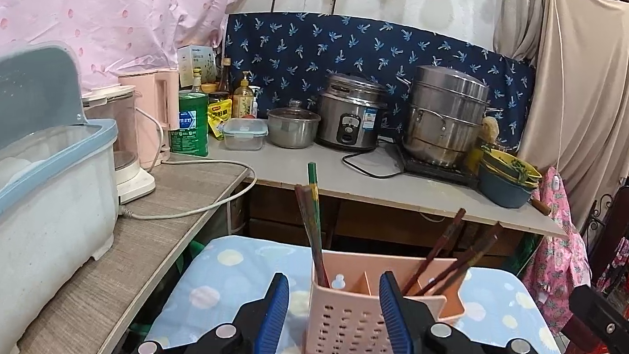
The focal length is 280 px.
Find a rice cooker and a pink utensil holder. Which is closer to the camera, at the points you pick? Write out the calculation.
Rice cooker: at (350, 107), depth: about 88.1 cm
Pink utensil holder: at (345, 337), depth: about 27.9 cm
Comparison: 27.9 < 88.1
Closer: pink utensil holder
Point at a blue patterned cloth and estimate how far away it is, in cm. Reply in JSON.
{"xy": [291, 52], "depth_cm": 105.4}
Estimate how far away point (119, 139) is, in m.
0.460
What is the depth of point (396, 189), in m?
0.756
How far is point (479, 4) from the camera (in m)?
0.933
